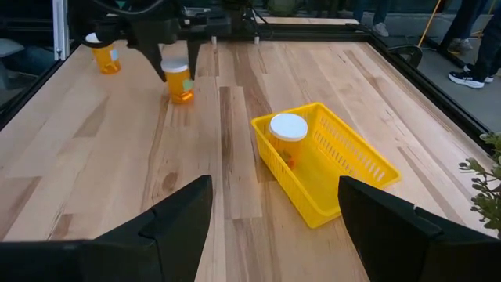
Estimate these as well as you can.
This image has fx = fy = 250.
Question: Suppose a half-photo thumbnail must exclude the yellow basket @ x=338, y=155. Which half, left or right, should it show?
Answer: left

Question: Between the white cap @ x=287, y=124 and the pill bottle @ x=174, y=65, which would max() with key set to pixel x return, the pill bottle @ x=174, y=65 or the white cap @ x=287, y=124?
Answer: the white cap

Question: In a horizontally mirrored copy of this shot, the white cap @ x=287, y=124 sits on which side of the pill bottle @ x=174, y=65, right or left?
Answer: left

